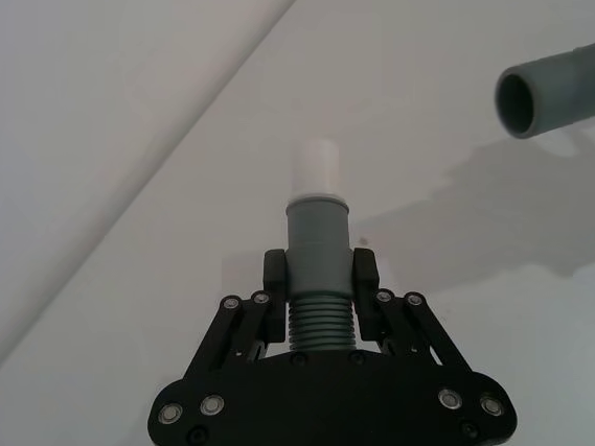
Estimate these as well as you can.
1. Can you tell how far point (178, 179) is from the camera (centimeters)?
The depth is 29.5 centimeters.
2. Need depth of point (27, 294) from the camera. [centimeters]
About 25.8 centimeters.
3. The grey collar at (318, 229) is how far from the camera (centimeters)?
Its depth is about 15.0 centimeters.
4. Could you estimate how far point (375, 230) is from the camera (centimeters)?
Close to 26.1 centimeters.
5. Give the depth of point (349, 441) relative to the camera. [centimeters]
About 8.6 centimeters.
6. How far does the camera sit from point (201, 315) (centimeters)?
It's about 23.8 centimeters away.
